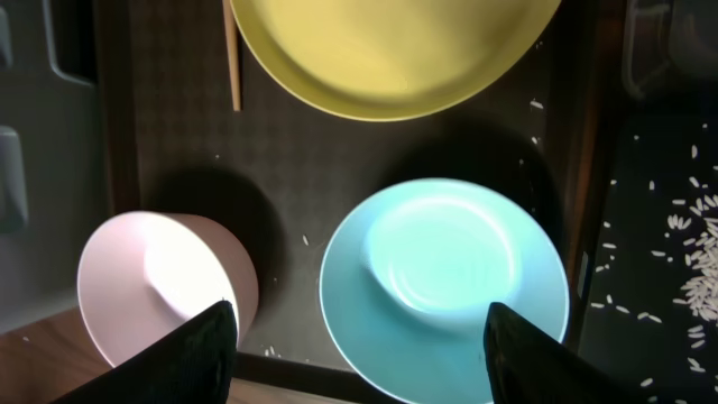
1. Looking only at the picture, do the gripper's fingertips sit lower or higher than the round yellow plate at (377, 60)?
The gripper's fingertips are lower in the picture.
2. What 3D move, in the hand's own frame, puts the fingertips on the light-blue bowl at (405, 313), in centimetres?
Shift 3.1 centimetres right, 8.8 centimetres down and 10.7 centimetres forward.
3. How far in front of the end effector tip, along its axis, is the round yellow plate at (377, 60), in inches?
Close to 6.1 inches.
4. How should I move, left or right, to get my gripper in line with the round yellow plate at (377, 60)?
Right, no doubt.
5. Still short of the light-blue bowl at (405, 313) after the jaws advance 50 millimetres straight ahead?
Yes
